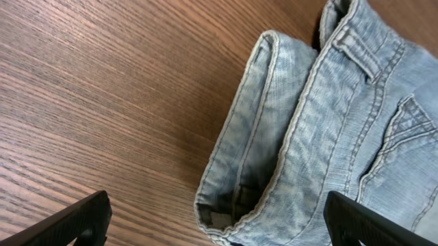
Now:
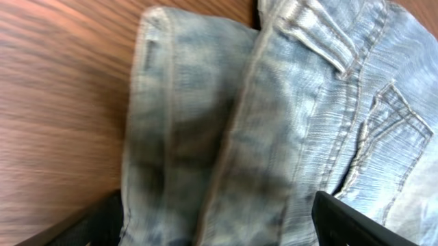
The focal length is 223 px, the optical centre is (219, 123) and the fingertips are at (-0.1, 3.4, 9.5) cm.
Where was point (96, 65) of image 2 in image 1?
[229, 57]
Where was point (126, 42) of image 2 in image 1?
[245, 48]
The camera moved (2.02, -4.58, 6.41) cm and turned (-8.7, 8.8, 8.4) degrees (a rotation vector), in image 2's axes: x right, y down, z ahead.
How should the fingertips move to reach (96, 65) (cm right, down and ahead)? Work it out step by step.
In image 1: (229, 57)
Lens distortion: small
Without the rotation = (229, 57) rotated by (8.7, -8.8, -8.4) degrees = (181, 19)
Parallax in x = 181 - 96 = 85 px
Pixels from centre = 181 - 219 = -38 px
Depth = (focal length * move right - pixels from centre * move ahead) / parallax = (223 * 2.02 - (-38) * 6.41) / 85 = (450.46 - (-243.58)) / 85 = 694.04 / 85 = 8.2 cm
Right of the camera = (x - centre x) * depth / focal length = (96 - 219) * 8.2 / 223 = -4.5 cm
Down from the camera = (y - centre y) * depth / focal length = (65 - 123) * 8.2 / 223 = -2.1 cm
Offset = (right, down, depth) - fingertips = (-4.5, -2.1, 8.2) - (-0.1, 3.4, 9.5) = (-4.4, -5.5, -1.3) cm
Would closing now pinch that exact spot? no
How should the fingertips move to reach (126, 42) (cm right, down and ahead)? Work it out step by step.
In image 1: (245, 48)
Lens distortion: small
Without the rotation = (245, 48) rotated by (8.7, -8.8, -8.4) degrees = (197, 8)
Parallax in x = 197 - 126 = 71 px
Pixels from centre = 197 - 219 = -22 px
Depth = (focal length * move right - pixels from centre * move ahead) / parallax = (223 * 2.02 - (-22) * 6.41) / 71 = (450.46 - (-141.02)) / 71 = 591.48 / 71 = 8.3 cm
Right of the camera = (x - centre x) * depth / focal length = (126 - 219) * 8.3 / 223 = -3.5 cm
Down from the camera = (y - centre y) * depth / focal length = (42 - 123) * 8.3 / 223 = -3.0 cm
Offset = (right, down, depth) - fingertips = (-3.5, -3.0, 8.3) - (-0.1, 3.4, 9.5) = (-3.4, -6.4, -1.2) cm
Would closing now pinch that exact spot? no
